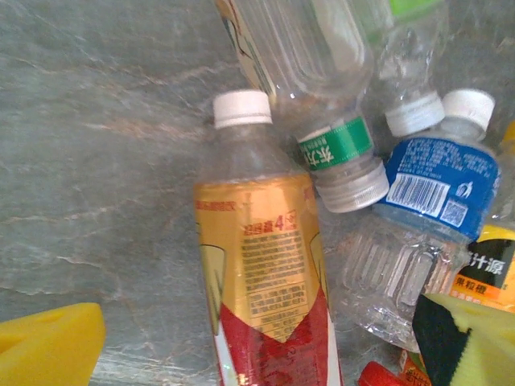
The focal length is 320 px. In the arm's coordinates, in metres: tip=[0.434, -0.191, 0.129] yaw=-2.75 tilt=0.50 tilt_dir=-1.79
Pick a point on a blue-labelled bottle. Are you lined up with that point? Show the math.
Blue-labelled bottle: pixel (406, 252)
Where the gripper would land: (223, 263)
Error right in the picture ~ 0.107 m
Error up in the picture ~ -0.005 m, ignoring height (the point only appears above the landing spot because of the viewpoint)
Picture right, in the arm's axes = (cos(yaw), sin(yaw)) = (cos(-2.75), sin(-2.75)) = (-0.924, -0.382)
Picture up, in the arm's axes = (-sin(yaw), cos(yaw)) = (0.382, -0.924)
Move = error right * picture right + error up * picture up = 0.107 * (-0.924, -0.382) + (-0.005) * (0.382, -0.924) = (-0.101, -0.036) m
Goal = tip + move = (0.434, -0.191) + (-0.101, -0.036) = (0.333, -0.227) m
Distance to move = sqrt((-0.101)**2 + (-0.036)**2) = 0.107 m
Lined up (within 0.02 m)? 0.107 >= 0.02, so no
